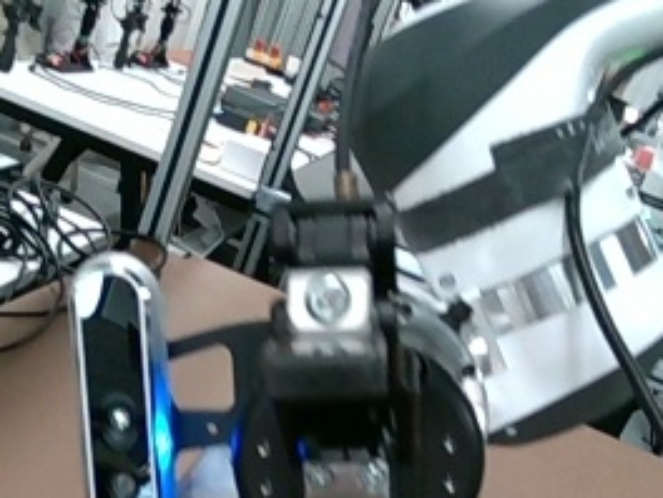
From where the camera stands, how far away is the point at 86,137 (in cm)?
215.6

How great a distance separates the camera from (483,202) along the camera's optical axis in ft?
1.373

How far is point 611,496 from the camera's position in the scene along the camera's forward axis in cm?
116.4

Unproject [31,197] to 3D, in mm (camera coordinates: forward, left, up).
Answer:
(1318, 406, 68)

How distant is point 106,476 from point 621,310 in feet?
0.786

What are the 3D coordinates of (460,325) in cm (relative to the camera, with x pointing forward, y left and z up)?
(41.9, -5.5, -3.3)

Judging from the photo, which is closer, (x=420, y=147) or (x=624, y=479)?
(x=420, y=147)

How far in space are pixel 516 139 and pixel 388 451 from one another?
16.4 cm

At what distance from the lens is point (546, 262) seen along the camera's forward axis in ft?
1.344

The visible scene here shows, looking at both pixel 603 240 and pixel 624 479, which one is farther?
pixel 624 479

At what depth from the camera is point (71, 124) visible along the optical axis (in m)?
2.155

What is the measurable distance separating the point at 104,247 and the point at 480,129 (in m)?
0.968

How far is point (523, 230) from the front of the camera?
16.26 inches

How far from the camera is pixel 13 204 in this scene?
1260 millimetres

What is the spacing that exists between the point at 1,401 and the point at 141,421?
0.633 metres

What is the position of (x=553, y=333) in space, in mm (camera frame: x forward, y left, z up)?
(406, -92, -35)

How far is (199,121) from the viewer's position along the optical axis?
136.2 cm

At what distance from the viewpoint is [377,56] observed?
18.47 inches

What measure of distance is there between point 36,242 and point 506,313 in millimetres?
901

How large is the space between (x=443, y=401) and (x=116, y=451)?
0.132 meters
